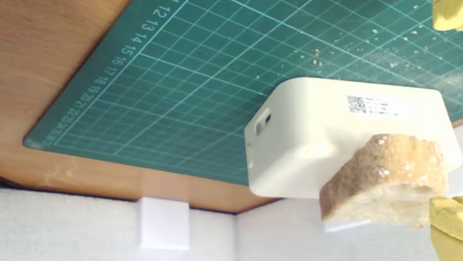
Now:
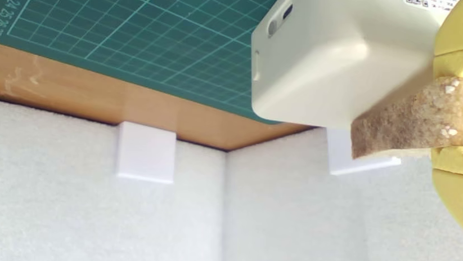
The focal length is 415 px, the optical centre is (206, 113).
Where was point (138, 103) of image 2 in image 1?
[155, 182]
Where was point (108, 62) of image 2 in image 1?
[132, 156]
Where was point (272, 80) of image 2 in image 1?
[262, 169]
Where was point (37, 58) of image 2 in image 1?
[75, 157]
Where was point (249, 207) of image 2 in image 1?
out of view
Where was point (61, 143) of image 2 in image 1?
[91, 222]
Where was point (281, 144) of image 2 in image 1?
[281, 205]
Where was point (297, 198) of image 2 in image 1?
[300, 254]
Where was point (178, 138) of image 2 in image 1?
[190, 207]
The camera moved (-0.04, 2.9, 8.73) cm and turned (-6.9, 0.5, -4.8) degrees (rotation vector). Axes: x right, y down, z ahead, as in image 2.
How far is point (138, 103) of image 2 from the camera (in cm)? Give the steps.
Same point in image 1: (155, 182)
Lens distortion: small
Corrected for the turn = (155, 182) rotated by (6.9, -0.5, 4.8) degrees = (148, 127)
Shift in y = 127 - 103 = 24 px
Pixels from centre = 127 - 113 = 14 px
Depth = (focal length * move down - pixels from centre * move ahead) / shift = (415 * 2.9 - 14 * 8.73) / 24 = (1203.5 - 122.22) / 24 = 1081.28 / 24 = 45.1 cm
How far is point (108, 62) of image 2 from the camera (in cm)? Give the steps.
Same point in image 1: (132, 156)
Lens distortion: small
Corrected for the turn = (132, 156) rotated by (6.9, -0.5, 4.8) degrees = (127, 99)
Shift in y = 99 - 62 = 37 px
Pixels from centre = 99 - 113 = -14 px
Depth = (focal length * move down - pixels from centre * move ahead) / shift = (415 * 2.9 - (-14) * 8.73) / 37 = (1203.5 - (-122.22)) / 37 = 1325.72 / 37 = 35.8 cm
